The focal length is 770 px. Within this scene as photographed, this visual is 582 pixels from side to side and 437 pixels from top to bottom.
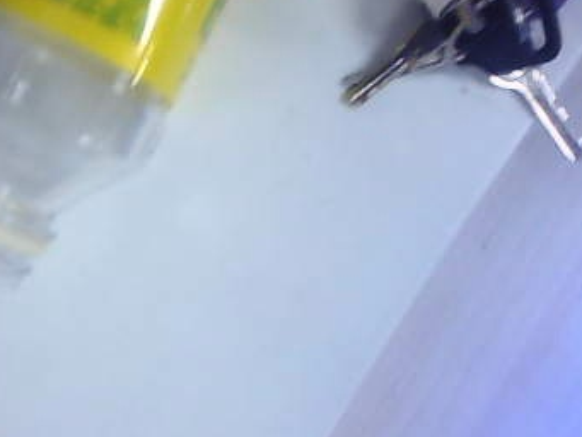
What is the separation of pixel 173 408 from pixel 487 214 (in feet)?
0.478

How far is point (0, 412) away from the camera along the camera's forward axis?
24.3cm

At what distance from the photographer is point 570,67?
0.258 metres

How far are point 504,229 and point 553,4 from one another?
0.102 m

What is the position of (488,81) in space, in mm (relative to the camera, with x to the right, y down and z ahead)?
(63, -44, 255)

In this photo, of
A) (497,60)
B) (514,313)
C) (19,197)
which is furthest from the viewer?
(514,313)

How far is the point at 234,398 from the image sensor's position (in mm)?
249

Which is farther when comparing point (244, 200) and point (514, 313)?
point (514, 313)

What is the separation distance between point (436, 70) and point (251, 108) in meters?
0.061

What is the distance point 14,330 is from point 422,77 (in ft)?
0.507

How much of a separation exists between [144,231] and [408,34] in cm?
10.6

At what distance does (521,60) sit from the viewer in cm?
24.1

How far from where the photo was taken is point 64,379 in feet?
0.802

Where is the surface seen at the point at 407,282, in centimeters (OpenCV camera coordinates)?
(3.7, 2.0, 25.3)

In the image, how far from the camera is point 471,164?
25.5 cm

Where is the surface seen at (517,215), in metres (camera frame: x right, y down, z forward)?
(0.088, -0.001, 0.315)

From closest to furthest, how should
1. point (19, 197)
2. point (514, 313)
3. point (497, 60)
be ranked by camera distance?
point (19, 197) < point (497, 60) < point (514, 313)

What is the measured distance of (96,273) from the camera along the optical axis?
245 millimetres

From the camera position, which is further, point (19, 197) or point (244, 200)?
point (244, 200)

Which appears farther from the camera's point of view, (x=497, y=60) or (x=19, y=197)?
(x=497, y=60)

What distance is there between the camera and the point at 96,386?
0.245 meters

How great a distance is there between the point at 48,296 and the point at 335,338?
0.093 m

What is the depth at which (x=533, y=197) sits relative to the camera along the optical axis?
1.035 feet
